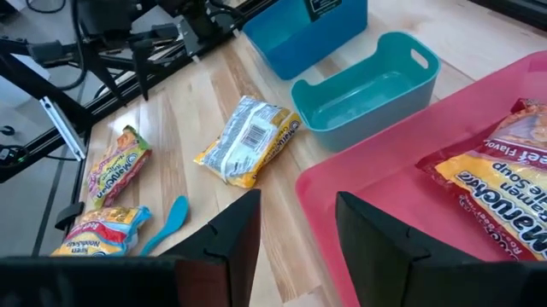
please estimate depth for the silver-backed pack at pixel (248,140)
~36.4 centimeters.
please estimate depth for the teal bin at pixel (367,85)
~37.5 centimeters.
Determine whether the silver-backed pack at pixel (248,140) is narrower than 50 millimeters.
No.
